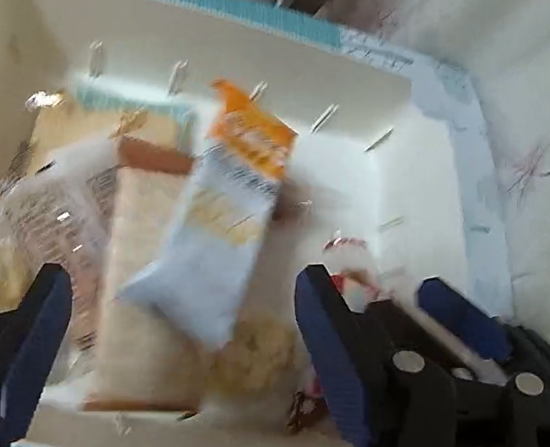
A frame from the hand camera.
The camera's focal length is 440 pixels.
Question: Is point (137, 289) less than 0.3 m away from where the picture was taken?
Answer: Yes

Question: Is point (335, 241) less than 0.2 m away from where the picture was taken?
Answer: No

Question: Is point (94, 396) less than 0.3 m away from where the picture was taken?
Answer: Yes

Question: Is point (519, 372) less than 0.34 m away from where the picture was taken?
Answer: Yes

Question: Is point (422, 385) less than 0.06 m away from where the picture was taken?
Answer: No

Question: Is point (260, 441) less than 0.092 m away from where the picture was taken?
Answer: No

